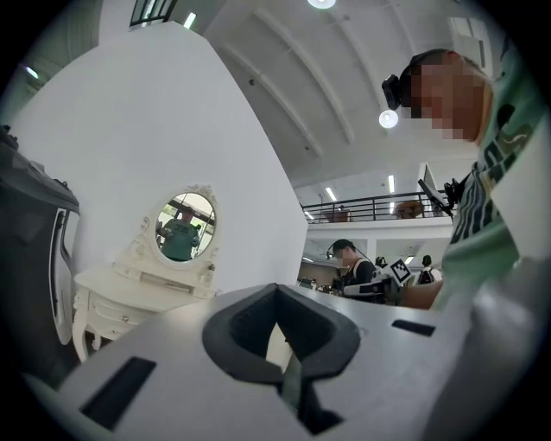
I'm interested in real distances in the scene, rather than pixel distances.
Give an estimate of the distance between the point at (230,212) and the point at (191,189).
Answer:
0.40 meters.
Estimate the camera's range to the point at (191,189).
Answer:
0.95 meters.
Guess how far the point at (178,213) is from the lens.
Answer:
0.90 meters.
